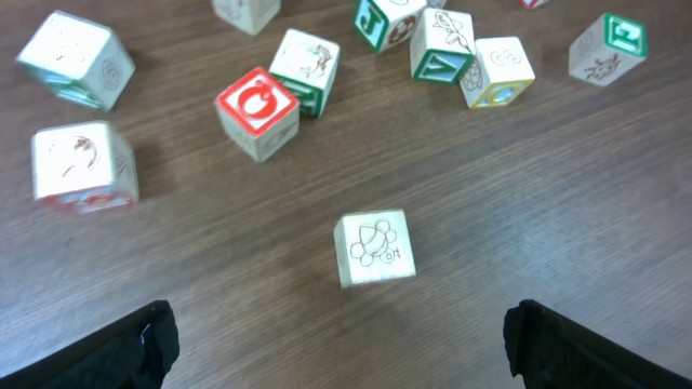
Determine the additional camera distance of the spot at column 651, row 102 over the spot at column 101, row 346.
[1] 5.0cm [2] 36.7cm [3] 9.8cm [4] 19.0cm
4
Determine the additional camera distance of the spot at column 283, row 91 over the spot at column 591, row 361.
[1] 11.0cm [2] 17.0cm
1
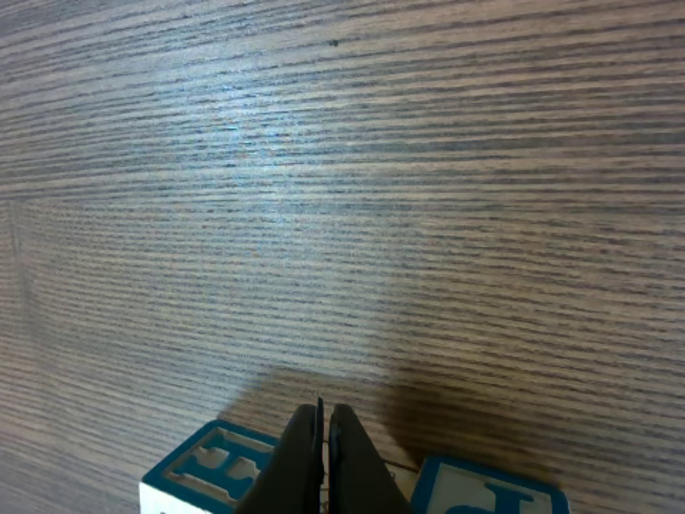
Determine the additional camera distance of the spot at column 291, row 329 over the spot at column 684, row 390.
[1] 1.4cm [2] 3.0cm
2
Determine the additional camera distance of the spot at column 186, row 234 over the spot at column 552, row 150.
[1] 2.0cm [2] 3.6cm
2
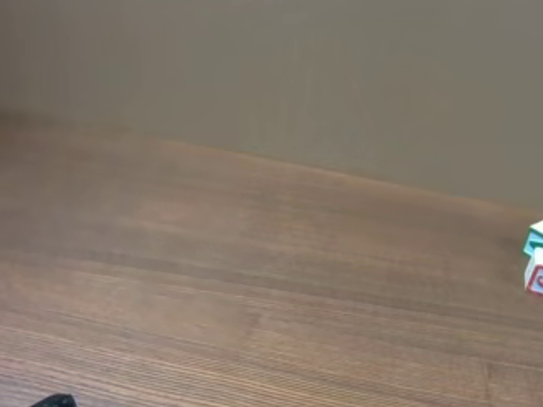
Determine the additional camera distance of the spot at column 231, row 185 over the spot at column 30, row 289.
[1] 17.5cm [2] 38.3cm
1
